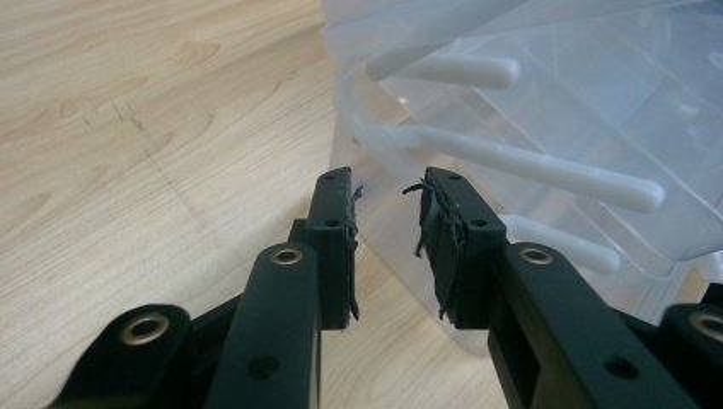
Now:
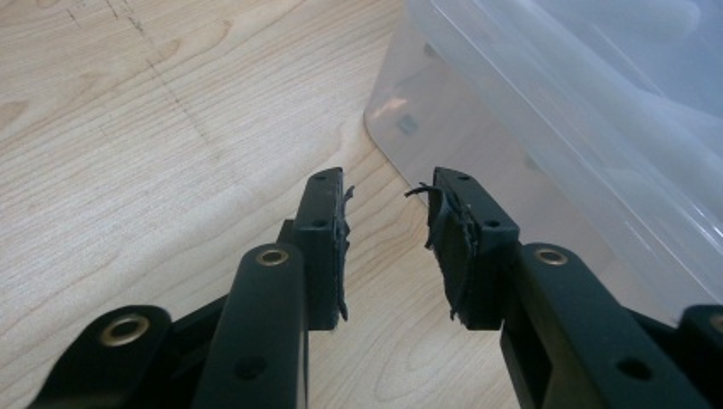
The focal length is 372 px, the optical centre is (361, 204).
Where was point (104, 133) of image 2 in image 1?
[110, 214]
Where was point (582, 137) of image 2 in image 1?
hidden
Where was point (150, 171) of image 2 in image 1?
[147, 242]
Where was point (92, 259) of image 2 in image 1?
[99, 319]
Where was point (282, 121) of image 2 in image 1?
[256, 193]
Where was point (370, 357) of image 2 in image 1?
[334, 390]
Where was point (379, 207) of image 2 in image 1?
hidden
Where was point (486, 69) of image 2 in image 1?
[392, 153]
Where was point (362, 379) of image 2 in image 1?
out of view
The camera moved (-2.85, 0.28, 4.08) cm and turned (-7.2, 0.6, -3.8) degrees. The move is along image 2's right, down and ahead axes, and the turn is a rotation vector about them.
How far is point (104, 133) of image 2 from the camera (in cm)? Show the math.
Match in image 1: (110, 214)
Lens distortion: small
With the camera's turn undone = (110, 214) rotated by (7.2, -0.6, 3.8) degrees = (104, 150)
Disparity in y = 150 - 133 = 17 px
Pixels from centre = 150 - 204 = -54 px
Depth = (focal length · move down - pixels from centre · move ahead) / disparity = (372 · 0.28 - (-54) · 4.08) / 17 = (104.16 - (-220.32)) / 17 = 324.48 / 17 = 19.1 cm
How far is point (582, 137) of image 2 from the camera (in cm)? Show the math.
Match in image 1: hidden, so can't triangulate
Estimated depth ≈ 12.2 cm
